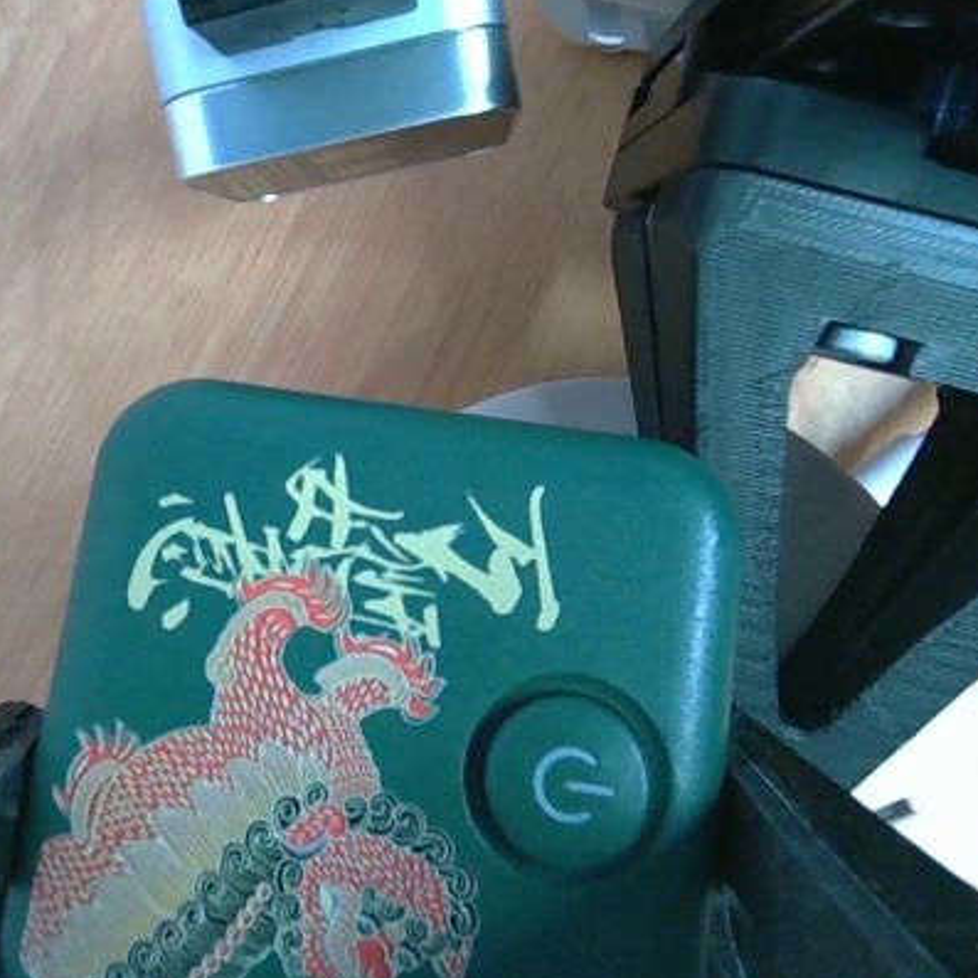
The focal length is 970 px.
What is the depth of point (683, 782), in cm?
7.6
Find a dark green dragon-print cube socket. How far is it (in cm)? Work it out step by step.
Location: (383, 747)
Opposite edges: (52, 688), (721, 753)
Size in pixels = √((721 − 52)² + (753 − 688)²) = 672 px
Real size ≈ 5.6 cm
Depth = focal length × real size ÷ size in pixels = 970 × 5.6 ÷ 672 = 8.1 cm
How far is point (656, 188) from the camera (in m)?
0.111
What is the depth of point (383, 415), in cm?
8.5
